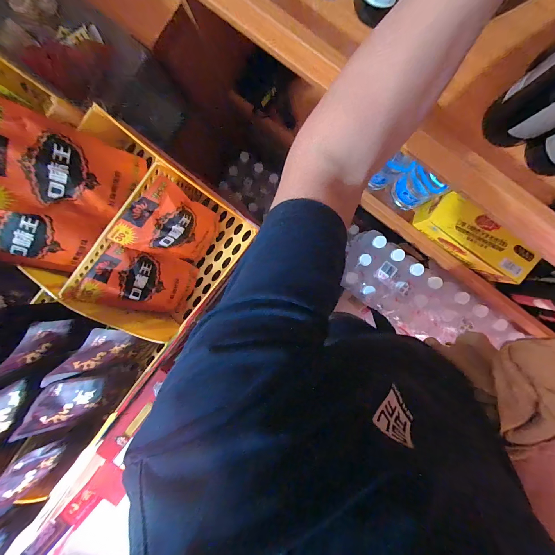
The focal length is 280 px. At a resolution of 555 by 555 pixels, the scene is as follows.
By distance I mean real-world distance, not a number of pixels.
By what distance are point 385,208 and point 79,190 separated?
2.268ft

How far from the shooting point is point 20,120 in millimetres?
394

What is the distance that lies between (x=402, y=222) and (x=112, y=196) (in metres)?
0.681

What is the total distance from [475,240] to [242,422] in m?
0.704

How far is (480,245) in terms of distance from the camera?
639 mm

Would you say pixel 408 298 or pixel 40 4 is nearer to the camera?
pixel 40 4

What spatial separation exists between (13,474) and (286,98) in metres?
1.016

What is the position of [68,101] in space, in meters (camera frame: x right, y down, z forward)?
(-0.327, -0.276, 0.436)

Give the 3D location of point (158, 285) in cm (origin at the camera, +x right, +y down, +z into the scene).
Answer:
(-25.7, 1.6, 59.8)

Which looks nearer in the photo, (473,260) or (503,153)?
(503,153)

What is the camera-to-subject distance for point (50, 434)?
0.597 m

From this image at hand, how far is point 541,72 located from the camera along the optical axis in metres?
0.312

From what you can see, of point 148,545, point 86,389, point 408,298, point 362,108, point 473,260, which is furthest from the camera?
point 408,298

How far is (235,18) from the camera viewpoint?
424 mm

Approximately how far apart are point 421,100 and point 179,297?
1.863 ft

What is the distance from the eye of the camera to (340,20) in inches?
16.48

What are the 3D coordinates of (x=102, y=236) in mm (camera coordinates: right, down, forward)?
(-293, -69, 467)

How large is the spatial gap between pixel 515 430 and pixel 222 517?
422 mm

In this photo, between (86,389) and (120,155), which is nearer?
(120,155)

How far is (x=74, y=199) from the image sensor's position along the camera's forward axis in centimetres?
45.9

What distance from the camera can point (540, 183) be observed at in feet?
1.326

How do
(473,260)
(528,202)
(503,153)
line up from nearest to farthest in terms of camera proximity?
(528,202)
(503,153)
(473,260)

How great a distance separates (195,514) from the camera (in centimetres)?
12.5
